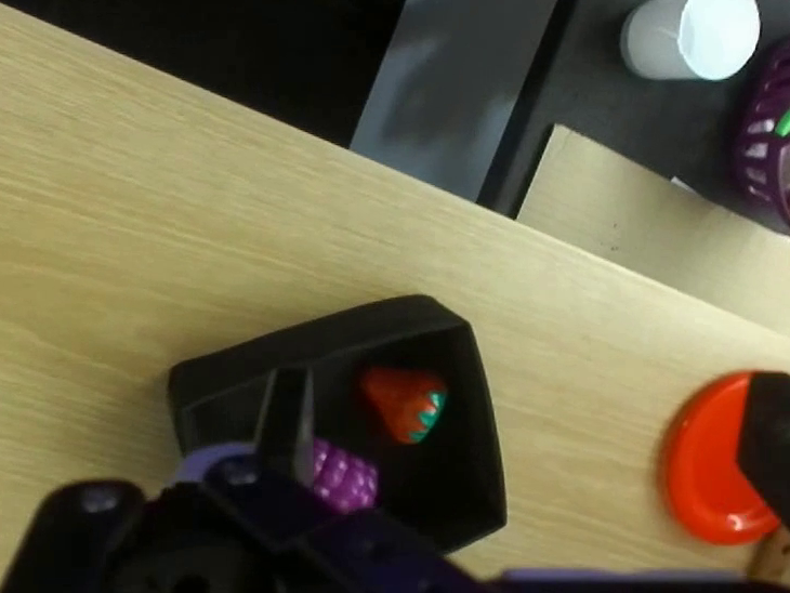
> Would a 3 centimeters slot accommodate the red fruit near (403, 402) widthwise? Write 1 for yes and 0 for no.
0
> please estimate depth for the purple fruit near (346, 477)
45.8 centimeters
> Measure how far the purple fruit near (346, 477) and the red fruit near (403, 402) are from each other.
5.5 centimeters
